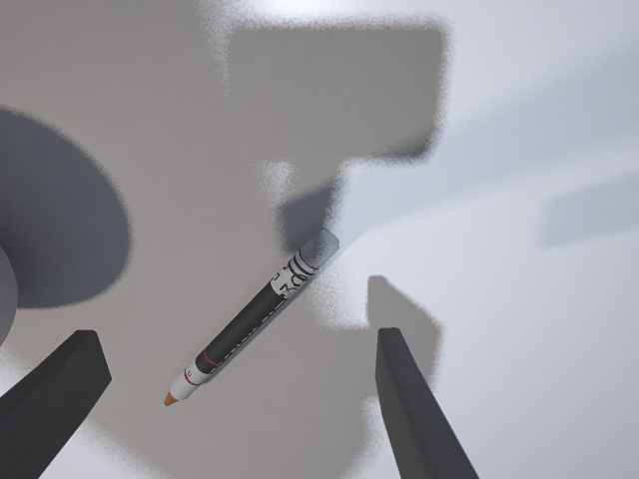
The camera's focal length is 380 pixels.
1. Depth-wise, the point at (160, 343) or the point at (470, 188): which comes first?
The point at (470, 188).
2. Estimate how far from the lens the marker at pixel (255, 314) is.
6.5 inches.
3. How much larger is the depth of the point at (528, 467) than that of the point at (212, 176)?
3.8 inches.
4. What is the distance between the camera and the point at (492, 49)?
4.9 inches.
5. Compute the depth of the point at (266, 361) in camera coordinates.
7.6 inches.
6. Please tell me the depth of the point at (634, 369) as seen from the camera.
7.9 inches.
